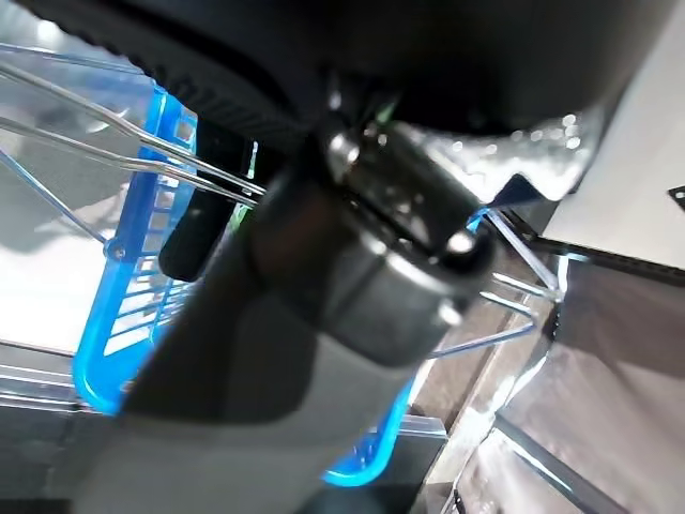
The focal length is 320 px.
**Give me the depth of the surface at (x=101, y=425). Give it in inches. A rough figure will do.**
17 in.

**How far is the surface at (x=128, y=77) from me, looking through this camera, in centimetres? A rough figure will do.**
44 cm.

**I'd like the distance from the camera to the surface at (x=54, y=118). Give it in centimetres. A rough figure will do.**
41 cm.

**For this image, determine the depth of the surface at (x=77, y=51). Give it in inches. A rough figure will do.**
16 in.

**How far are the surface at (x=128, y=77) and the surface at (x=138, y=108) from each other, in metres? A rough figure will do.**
0.04 m.

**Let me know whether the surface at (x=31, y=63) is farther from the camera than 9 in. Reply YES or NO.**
YES.

